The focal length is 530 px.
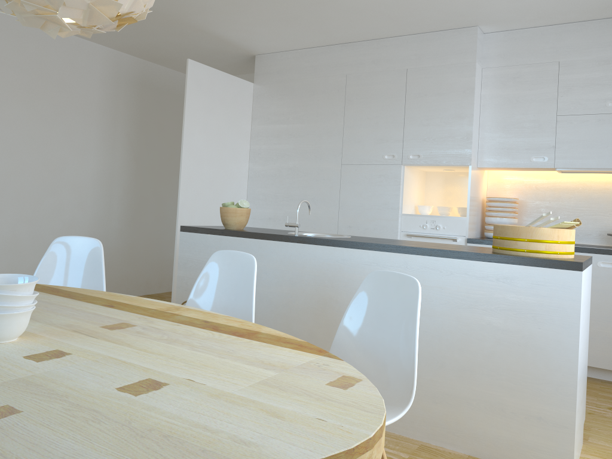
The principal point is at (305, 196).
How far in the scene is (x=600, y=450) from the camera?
8.61ft

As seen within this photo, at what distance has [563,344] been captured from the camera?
230cm

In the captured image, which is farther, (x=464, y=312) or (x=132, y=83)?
(x=132, y=83)

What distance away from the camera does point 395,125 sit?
4.70 metres

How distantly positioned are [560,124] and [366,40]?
1.84 meters

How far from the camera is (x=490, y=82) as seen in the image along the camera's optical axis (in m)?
4.48

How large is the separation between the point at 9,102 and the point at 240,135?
83.2 inches

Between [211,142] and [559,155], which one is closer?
[559,155]

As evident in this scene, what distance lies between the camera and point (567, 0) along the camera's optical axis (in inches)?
148

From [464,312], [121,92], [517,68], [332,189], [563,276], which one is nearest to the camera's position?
[563,276]

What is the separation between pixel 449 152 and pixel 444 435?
2.48m

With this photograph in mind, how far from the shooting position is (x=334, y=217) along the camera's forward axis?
4.98 m

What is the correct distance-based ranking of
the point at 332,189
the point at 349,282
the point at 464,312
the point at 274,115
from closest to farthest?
1. the point at 464,312
2. the point at 349,282
3. the point at 332,189
4. the point at 274,115

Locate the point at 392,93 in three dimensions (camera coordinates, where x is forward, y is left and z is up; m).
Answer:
(4.73, -0.78, 0.92)

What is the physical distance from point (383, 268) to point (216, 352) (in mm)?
1540

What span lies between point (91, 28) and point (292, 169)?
3.71 m

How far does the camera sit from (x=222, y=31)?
490 centimetres

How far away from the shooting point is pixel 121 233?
5850mm

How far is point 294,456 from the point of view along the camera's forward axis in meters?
0.81

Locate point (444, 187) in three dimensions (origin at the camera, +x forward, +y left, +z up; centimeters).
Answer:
(503, -132, 8)

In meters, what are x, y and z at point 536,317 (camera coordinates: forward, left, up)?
(2.36, -1.03, -0.54)

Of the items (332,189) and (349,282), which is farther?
(332,189)

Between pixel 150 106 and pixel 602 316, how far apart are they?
195 inches
